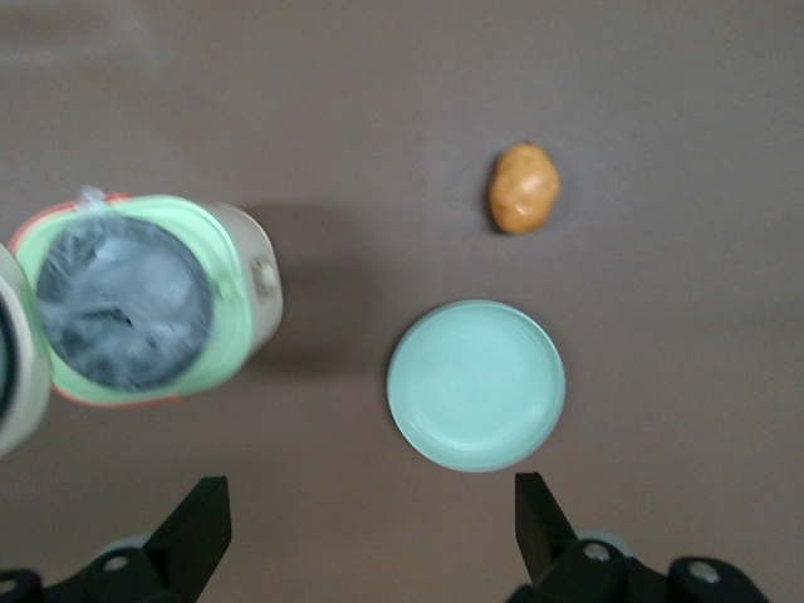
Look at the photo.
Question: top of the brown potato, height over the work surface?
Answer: Roughly 5.1 cm

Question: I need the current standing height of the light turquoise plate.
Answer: Roughly 1.9 cm

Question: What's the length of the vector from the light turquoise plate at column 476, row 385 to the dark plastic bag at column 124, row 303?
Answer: Roughly 36.9 cm

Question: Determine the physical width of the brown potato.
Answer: Roughly 6.7 cm

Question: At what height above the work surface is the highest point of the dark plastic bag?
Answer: Roughly 18.5 cm

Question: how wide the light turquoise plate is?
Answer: Roughly 20.1 cm

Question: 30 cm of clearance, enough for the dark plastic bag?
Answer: Yes

